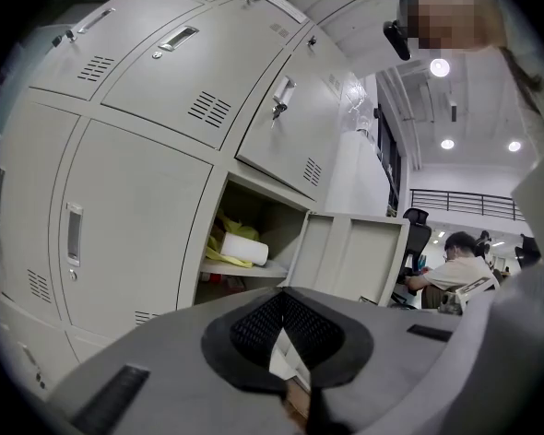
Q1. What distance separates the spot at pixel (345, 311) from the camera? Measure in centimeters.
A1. 6.2 centimeters

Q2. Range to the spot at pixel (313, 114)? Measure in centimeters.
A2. 34.6 centimeters

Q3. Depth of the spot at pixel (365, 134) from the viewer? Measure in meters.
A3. 0.514 meters

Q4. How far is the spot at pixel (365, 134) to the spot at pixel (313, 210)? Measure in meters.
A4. 0.501 meters

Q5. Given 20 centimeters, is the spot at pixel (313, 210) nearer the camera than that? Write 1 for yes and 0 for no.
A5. 0

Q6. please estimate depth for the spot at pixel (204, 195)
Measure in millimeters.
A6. 242 millimeters

